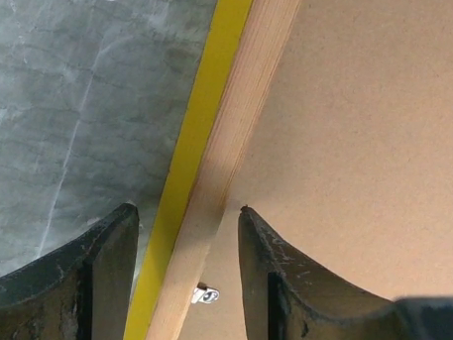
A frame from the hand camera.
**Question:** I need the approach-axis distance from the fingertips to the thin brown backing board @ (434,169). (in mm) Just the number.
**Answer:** 46

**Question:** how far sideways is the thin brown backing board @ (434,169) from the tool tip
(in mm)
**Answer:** right 115

